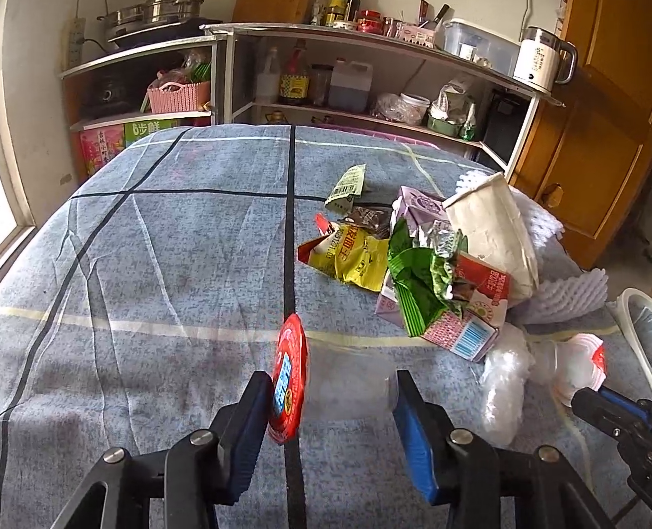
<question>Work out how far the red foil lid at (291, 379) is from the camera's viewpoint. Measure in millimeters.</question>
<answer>I'd say 90 mm.</answer>
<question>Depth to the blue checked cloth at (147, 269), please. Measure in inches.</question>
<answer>Maybe 7.2 in.</answer>
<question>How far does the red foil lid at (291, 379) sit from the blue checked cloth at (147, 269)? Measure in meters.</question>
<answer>Close to 0.148 m.</answer>
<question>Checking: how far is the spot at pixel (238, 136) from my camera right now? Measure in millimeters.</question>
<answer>Looks like 387 mm.</answer>
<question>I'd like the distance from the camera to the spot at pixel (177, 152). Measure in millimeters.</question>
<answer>Estimated at 342 mm.</answer>
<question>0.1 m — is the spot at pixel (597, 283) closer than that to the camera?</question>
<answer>no</answer>
